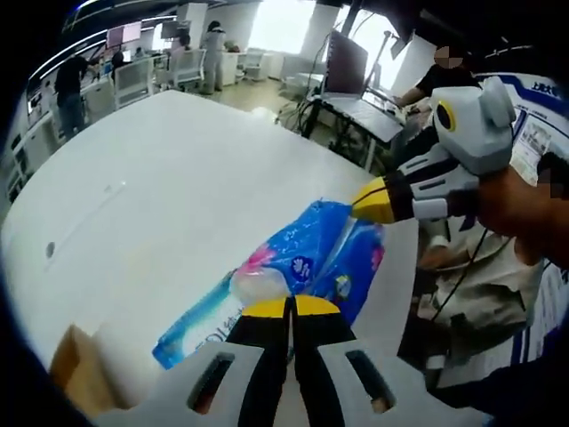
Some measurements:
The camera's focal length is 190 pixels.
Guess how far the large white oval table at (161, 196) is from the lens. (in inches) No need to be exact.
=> around 11 inches
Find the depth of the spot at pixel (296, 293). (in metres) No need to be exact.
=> around 0.11 metres
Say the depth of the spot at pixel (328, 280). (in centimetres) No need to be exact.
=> around 12 centimetres
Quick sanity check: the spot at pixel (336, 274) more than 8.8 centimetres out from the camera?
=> yes
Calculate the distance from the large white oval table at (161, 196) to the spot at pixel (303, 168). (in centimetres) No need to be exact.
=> around 30 centimetres
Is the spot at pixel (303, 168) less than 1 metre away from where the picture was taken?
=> yes
